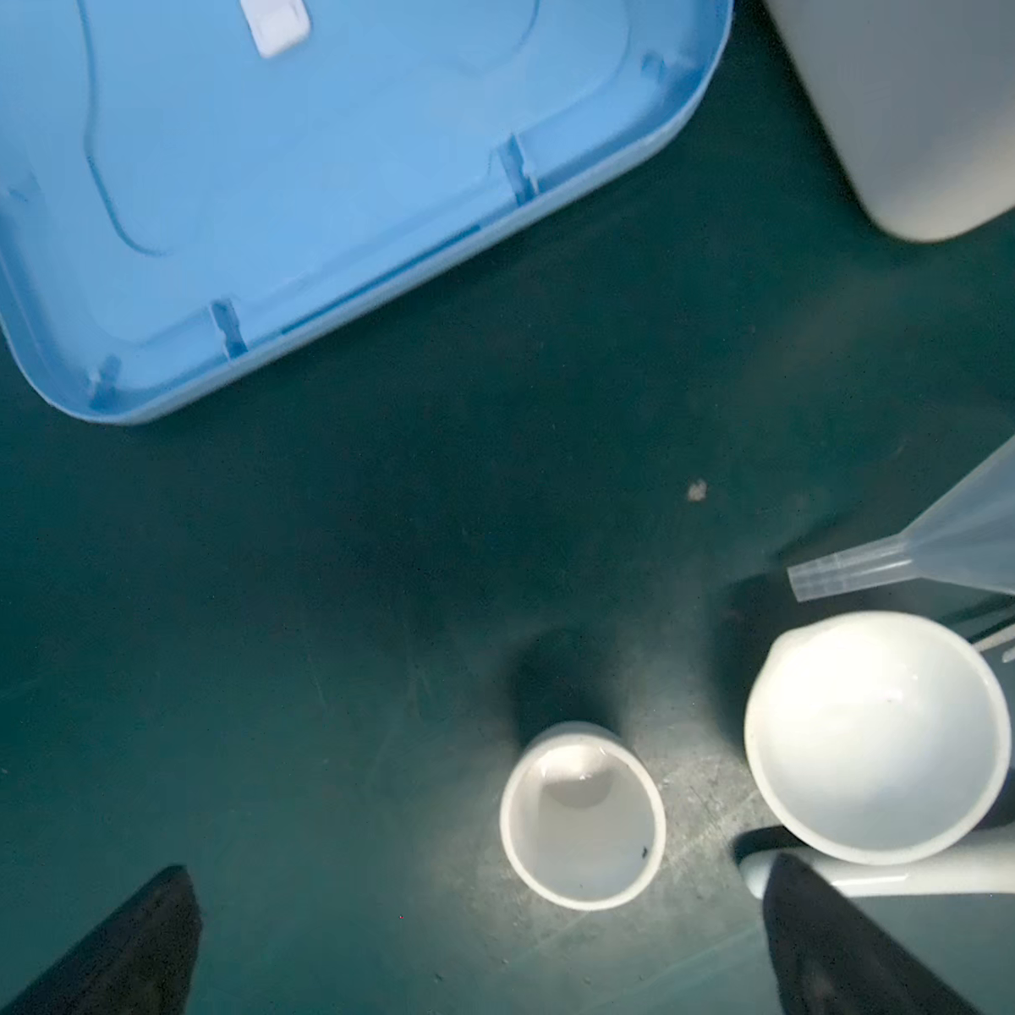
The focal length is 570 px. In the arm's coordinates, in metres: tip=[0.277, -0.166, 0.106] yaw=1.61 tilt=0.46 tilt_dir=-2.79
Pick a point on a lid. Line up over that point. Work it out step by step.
Lid: pixel (216, 171)
Where the gripper would land: (511, 702)
Gap right in the image ~ -0.099 m
Gap up in the image ~ 0.166 m
Image right, in the arm's axes = (cos(yaw), sin(yaw)) = (cos(1.61), sin(1.61)) = (-0.039, 0.999)
Image up, in the arm's axes = (-sin(yaw), cos(yaw)) = (-0.999, -0.039)
Move = gap right * image right + gap up * image up = -0.099 * (-0.039, 0.999) + 0.166 * (-0.999, -0.039) = (-0.162, -0.105) m
New position = tip + move = (0.277, -0.166) + (-0.162, -0.105) = (0.115, -0.271) m
Length of the move = sqrt((-0.162)**2 + (-0.105)**2) = 0.193 m
Lined up before moving (within 0.02 m)? 0.193 >= 0.02, so no
